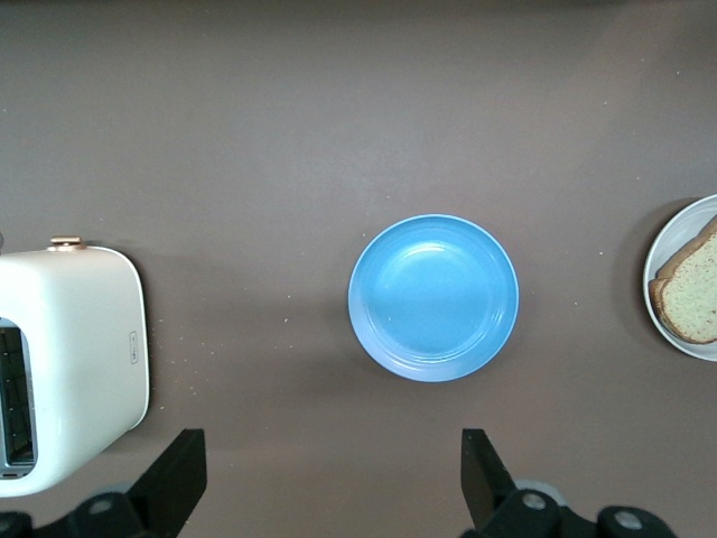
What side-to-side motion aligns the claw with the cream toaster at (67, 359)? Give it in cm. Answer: left by 26.1
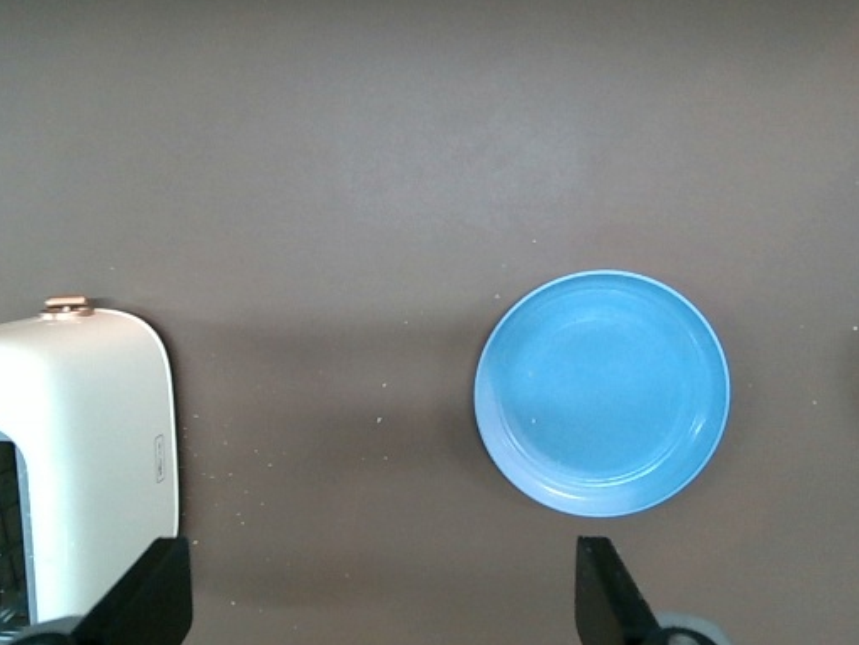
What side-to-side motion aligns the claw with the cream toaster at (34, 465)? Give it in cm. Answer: left by 23.0
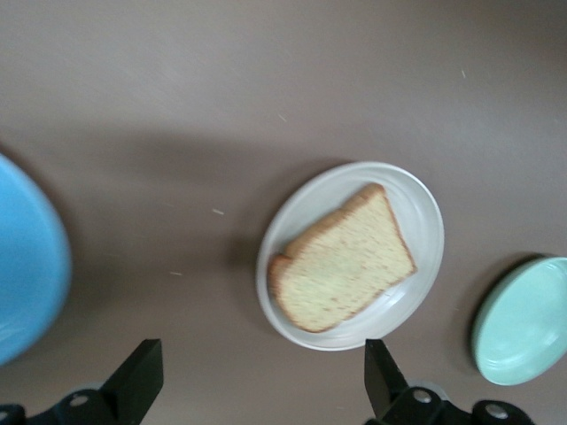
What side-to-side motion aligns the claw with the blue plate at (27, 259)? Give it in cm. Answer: left by 18.1
